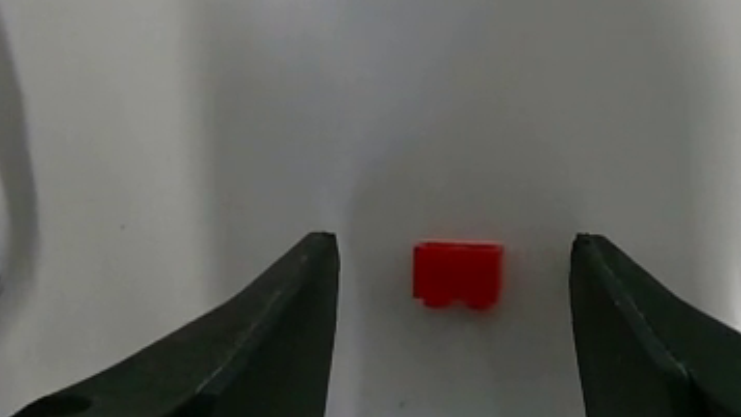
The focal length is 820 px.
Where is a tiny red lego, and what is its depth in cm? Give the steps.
Location: (459, 272)
Edges: (414, 275), (503, 275)
Apparent span = 503 − 414 = 89 px
Actual span ≈ 1.7 cm
Depth = focal length × actual span ÷ apparent span = 820 × 1.7 ÷ 89 = 15.7 cm
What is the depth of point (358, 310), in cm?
15.8
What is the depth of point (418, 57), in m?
0.16
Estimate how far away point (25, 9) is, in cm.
17.1
